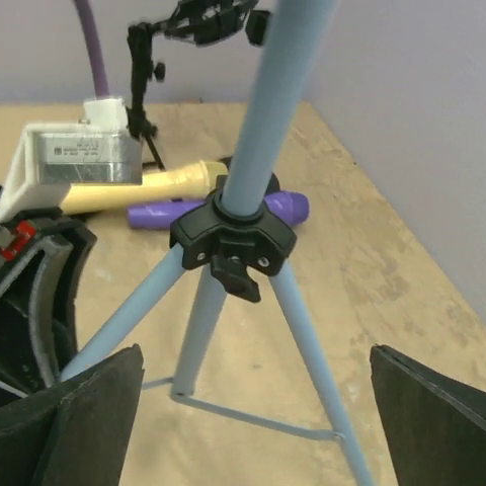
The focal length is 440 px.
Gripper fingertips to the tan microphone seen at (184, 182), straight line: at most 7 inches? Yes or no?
No

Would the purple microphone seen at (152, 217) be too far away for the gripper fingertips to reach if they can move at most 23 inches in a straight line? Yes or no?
No

